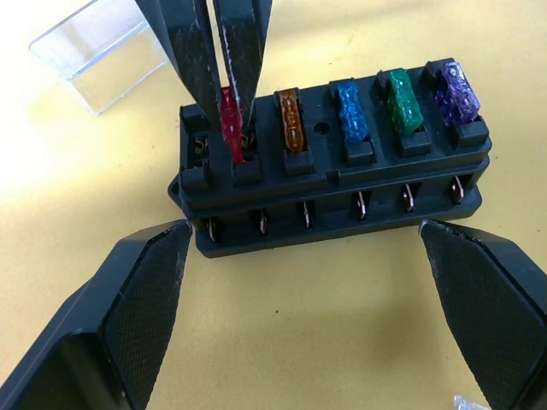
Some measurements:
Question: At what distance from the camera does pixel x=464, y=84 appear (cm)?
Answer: 10 cm.

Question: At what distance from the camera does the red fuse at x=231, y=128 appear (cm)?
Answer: 9 cm.

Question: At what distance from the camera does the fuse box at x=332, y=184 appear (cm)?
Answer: 11 cm.

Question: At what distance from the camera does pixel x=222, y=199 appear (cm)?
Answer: 10 cm.

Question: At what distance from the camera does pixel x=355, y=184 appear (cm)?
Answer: 11 cm.

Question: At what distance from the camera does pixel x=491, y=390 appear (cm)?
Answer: 7 cm.

